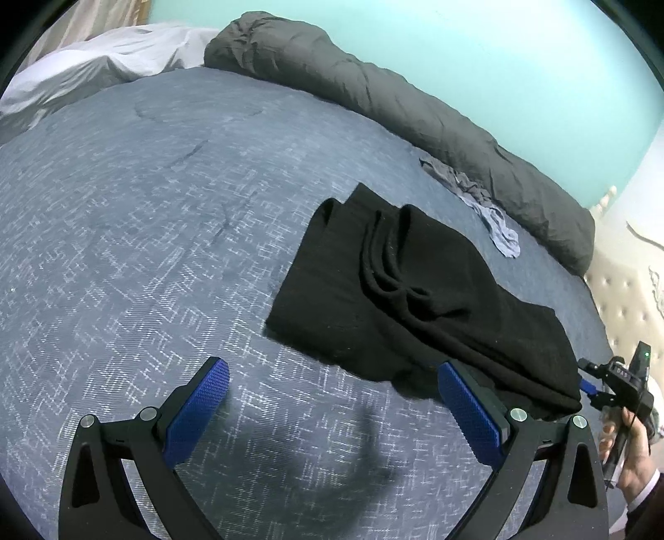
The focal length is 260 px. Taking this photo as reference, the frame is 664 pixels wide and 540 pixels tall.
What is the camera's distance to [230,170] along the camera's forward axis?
0.901 feet

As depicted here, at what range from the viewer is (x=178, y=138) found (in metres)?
0.274

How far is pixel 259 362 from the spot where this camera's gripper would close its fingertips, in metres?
0.061

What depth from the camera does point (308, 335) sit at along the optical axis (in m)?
0.167

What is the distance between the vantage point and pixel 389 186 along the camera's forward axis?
1.386ft

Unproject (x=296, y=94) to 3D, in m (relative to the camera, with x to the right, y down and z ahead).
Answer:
(-0.105, -0.550, 0.591)

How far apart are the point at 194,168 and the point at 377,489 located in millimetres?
363

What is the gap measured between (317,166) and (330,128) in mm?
221

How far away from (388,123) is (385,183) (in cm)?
38.6

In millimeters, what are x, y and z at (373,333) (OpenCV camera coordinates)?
(30, 37, 186)

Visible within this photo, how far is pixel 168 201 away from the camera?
0.205 metres

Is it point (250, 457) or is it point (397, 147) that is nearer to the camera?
point (250, 457)

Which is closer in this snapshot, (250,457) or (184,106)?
(250,457)

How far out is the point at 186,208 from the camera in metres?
0.210

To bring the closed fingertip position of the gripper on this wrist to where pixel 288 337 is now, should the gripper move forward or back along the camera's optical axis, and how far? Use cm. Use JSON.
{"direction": "forward", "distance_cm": 4.5}

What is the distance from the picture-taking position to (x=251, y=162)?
30.2 centimetres

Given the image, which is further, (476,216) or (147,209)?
(476,216)

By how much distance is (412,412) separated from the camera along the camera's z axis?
0.190 meters

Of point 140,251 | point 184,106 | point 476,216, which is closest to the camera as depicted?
point 140,251

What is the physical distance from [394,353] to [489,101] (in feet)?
3.709

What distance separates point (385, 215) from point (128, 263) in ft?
0.775

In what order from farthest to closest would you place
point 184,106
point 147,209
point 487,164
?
point 487,164 > point 184,106 > point 147,209

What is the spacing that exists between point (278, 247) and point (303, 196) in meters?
0.100

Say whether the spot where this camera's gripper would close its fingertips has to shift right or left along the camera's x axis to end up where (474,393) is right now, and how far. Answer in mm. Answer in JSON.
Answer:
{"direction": "right", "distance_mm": 54}

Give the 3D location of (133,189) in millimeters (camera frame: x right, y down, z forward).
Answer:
(-206, -97, 192)

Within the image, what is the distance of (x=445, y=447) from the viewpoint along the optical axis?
183 mm

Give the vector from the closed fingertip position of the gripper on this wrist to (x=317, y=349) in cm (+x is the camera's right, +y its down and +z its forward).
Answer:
(-1.1, 1.2, 4.7)
